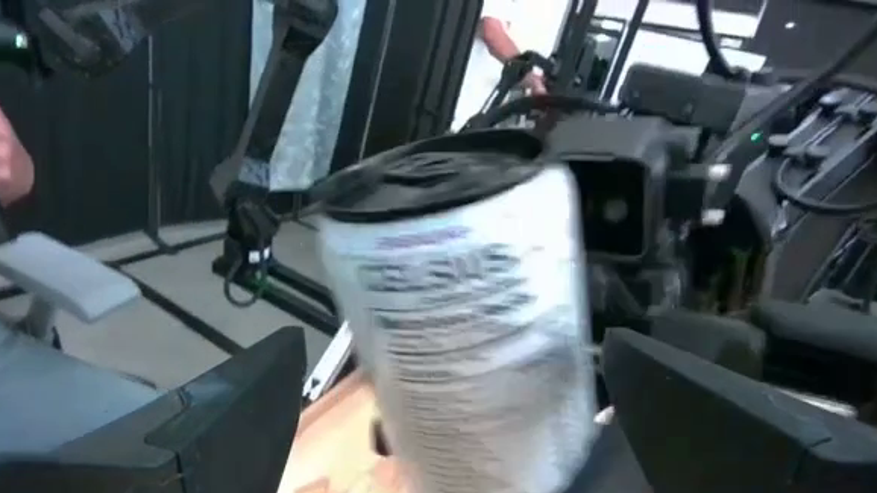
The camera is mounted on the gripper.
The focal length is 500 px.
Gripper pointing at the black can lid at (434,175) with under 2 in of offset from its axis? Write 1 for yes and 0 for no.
1
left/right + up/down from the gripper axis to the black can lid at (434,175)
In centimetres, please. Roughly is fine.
Left 1 cm; up 4 cm.
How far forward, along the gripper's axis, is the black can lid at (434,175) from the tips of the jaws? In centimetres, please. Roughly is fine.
Approximately 1 cm.
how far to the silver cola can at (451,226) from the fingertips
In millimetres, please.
Approximately 32 mm.
